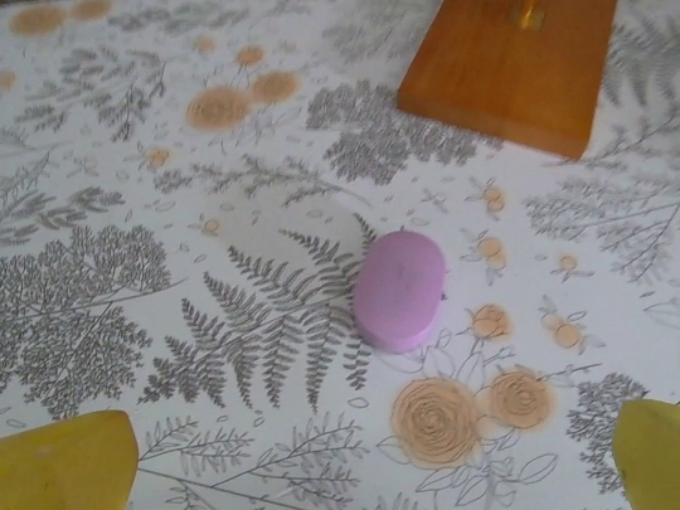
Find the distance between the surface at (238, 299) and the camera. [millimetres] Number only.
260
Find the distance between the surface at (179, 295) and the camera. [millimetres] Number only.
263
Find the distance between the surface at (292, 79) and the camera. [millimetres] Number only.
342
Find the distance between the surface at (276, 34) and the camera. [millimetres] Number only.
368
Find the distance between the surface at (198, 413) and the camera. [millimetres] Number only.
232
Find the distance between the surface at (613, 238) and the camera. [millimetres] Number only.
268
